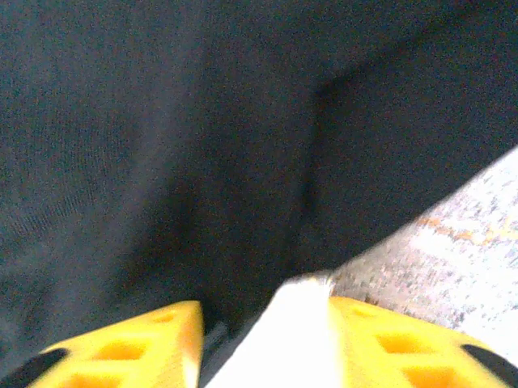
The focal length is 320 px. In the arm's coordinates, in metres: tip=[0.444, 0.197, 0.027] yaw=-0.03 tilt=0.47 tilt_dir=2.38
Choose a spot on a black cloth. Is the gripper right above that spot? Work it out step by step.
Black cloth: pixel (207, 151)
Going straight down, the gripper lands at: (272, 301)
Offset right in the picture ≈ -0.017 m
Offset up in the picture ≈ 0.048 m
Picture right, in the arm's axes = (cos(yaw), sin(yaw)) = (cos(-0.03), sin(-0.03)) = (1.000, -0.030)
Picture up, in the arm's axes = (-sin(yaw), cos(yaw)) = (0.030, 1.000)
Move = offset right × picture right + offset up × picture up = -0.017 × (1.000, -0.030) + 0.048 × (0.030, 1.000) = (-0.016, 0.049) m
Goal = tip + move = (0.444, 0.197) + (-0.016, 0.049) = (0.428, 0.246) m
Distance to move = √((-0.016)² + 0.049²) = 0.052 m
Lined up (within 0.02 m)? 0.052 ≥ 0.02, so no
